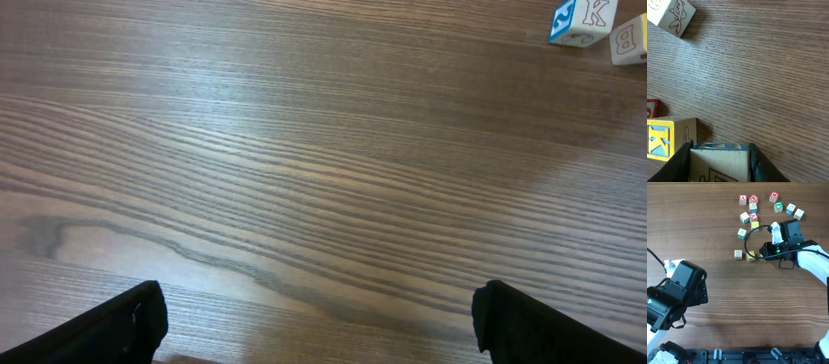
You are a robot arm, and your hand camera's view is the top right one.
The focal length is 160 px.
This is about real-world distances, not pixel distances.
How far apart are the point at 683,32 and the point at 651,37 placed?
0.133ft

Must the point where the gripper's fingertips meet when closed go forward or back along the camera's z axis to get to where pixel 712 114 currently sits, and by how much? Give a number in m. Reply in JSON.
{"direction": "forward", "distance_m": 0.042}

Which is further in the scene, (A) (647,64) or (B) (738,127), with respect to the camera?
(A) (647,64)

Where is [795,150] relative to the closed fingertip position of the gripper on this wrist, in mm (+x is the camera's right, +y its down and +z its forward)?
(49, 6, 23)

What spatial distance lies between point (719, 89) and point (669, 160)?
0.248ft

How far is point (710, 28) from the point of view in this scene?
0.141 metres

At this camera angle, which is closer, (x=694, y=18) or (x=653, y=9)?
(x=653, y=9)

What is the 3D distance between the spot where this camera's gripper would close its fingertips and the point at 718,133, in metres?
0.040

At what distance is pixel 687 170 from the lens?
0.253 ft

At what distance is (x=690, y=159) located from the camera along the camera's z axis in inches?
3.11

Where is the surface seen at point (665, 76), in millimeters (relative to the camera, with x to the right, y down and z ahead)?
(-71, -15, 154)

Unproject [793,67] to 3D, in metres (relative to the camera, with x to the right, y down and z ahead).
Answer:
(0.038, -0.016, 0.119)

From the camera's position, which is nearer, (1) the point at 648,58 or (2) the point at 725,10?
(2) the point at 725,10

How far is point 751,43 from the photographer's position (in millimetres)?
129

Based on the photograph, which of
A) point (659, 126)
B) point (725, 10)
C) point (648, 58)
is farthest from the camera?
point (648, 58)

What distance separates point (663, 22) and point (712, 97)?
7.2 cm

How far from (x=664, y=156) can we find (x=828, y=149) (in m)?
0.111

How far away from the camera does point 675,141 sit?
112mm

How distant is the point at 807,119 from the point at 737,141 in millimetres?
53

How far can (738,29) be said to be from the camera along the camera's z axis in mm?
133

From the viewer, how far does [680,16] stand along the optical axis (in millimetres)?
133

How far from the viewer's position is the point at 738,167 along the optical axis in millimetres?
79

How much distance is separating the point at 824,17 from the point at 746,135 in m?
0.098

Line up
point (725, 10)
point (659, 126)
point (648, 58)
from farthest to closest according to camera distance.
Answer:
1. point (648, 58)
2. point (725, 10)
3. point (659, 126)

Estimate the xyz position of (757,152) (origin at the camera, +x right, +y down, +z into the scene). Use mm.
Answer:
(9, 30, 81)

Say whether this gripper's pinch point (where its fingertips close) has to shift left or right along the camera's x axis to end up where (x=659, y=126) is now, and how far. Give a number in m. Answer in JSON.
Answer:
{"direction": "left", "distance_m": 0.048}

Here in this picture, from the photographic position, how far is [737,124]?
0.130 m
